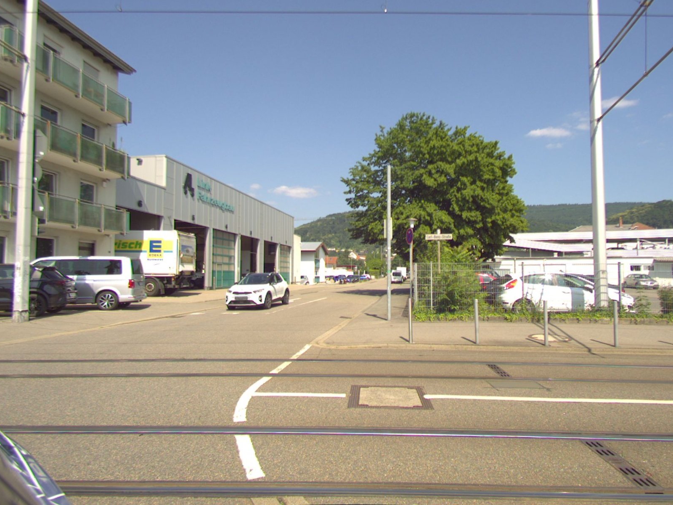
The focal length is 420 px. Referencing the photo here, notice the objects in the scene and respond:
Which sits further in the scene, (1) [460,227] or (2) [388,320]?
(1) [460,227]

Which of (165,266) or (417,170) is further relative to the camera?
(417,170)

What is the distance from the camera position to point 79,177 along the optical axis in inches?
793

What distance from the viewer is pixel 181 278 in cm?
2549

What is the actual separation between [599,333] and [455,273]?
12.4ft

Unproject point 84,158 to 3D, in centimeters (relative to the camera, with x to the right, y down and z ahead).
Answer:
(-1094, -397, 1876)

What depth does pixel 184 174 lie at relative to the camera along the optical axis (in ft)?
96.5

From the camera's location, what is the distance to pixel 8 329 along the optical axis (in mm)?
10926

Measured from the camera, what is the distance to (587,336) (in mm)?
9346

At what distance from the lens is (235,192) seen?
37.8m

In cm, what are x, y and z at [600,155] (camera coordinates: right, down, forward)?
(735, -263, 1137)

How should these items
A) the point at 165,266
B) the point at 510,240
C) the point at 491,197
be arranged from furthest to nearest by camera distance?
the point at 510,240 > the point at 491,197 > the point at 165,266

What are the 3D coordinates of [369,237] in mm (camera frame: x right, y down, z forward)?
(2317, -1015, 29352)

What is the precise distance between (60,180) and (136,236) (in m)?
5.40

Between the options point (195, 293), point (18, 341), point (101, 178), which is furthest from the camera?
point (195, 293)

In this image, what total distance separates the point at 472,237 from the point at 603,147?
48.7 ft

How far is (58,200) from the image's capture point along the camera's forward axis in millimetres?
17378

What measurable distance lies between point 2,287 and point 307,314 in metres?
9.37

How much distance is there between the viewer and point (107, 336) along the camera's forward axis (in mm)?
10406

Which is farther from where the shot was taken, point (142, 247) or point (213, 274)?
point (213, 274)

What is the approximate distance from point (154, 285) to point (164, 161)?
27.0 ft

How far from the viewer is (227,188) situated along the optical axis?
3609cm

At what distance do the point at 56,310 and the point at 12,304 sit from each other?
2920 millimetres
